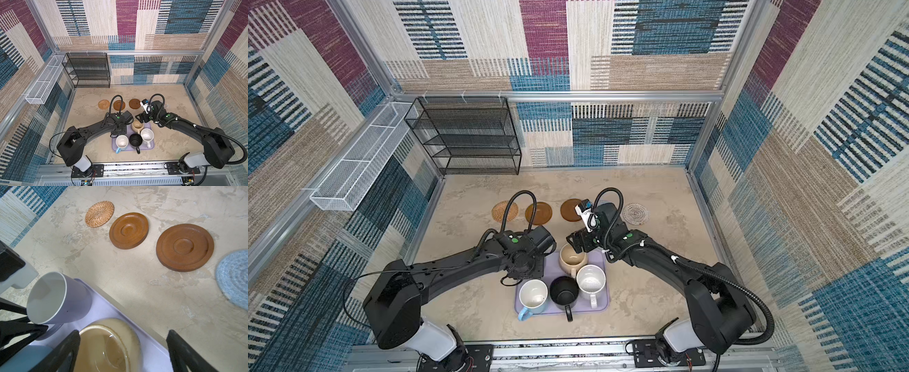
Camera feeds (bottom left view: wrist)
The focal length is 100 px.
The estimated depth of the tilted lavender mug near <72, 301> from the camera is nineteen centimetres.
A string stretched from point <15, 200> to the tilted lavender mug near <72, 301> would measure fifty-six centimetres.
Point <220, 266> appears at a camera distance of twenty centimetres.
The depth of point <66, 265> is thirty-two centimetres.
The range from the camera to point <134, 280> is twenty-four centimetres.
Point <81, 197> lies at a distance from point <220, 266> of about fifty-one centimetres.
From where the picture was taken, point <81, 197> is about forty-two centimetres away.
